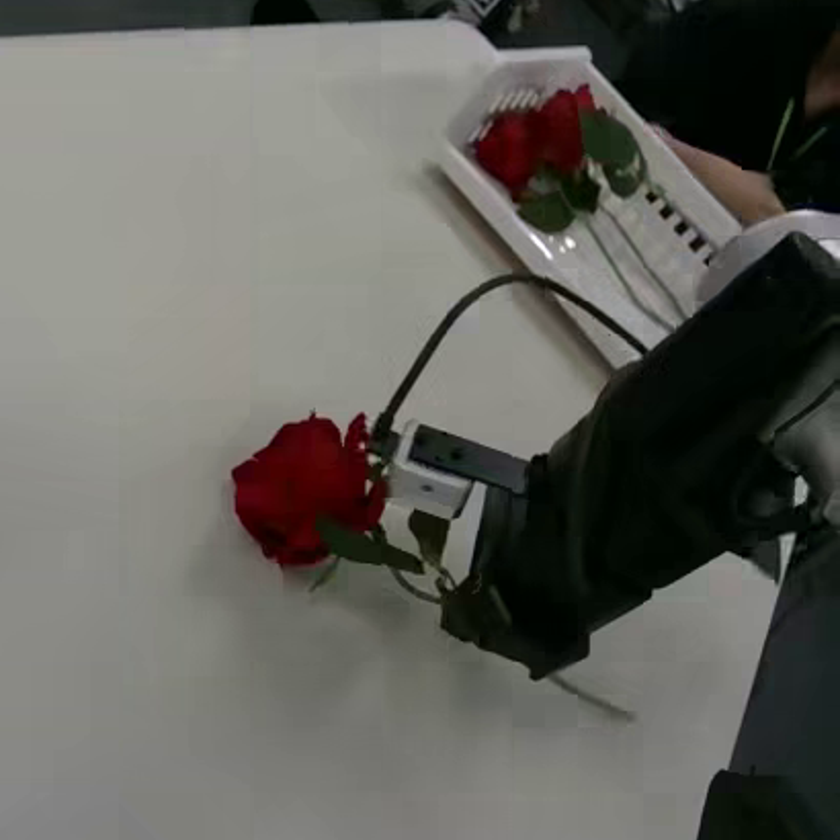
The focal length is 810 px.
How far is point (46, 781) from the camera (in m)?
0.33
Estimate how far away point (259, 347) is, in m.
0.53
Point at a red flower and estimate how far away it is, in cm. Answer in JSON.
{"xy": [281, 496], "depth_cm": 43.1}
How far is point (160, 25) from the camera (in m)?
2.15
